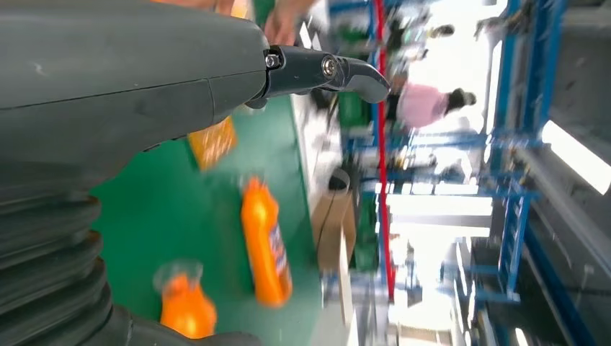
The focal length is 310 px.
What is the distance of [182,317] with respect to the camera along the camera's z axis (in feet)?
1.236

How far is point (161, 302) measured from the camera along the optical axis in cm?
39.5

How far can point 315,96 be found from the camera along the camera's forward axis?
0.922 metres
